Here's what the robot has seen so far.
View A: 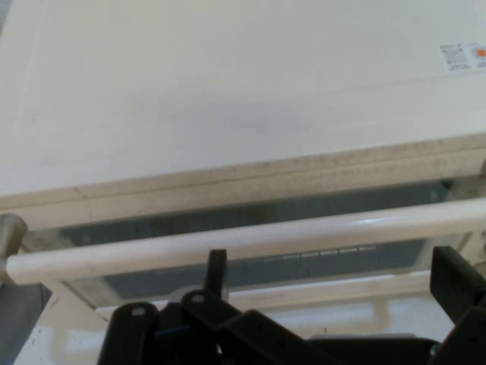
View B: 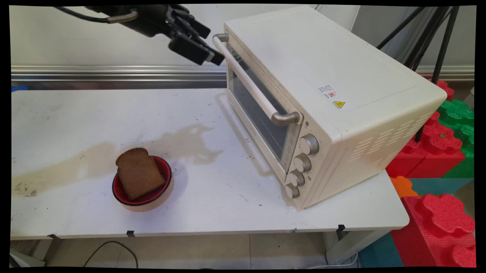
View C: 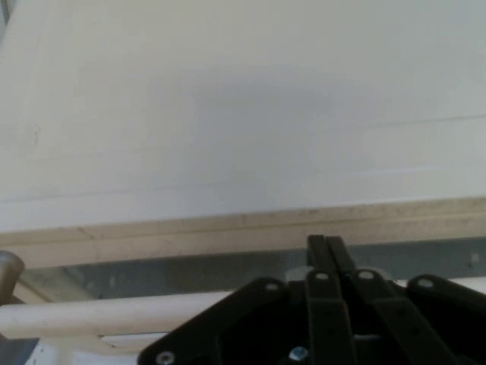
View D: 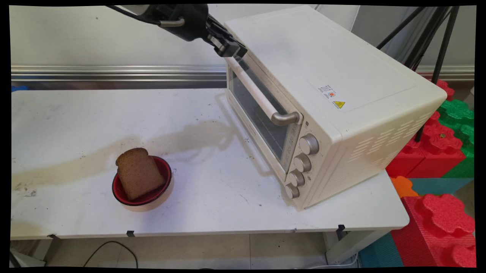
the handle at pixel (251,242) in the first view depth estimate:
31.4 cm
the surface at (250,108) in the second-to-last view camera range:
30.8 cm
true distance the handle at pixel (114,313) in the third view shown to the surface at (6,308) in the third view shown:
6.7 cm
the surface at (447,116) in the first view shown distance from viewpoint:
33.1 cm
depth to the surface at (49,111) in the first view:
36.9 cm
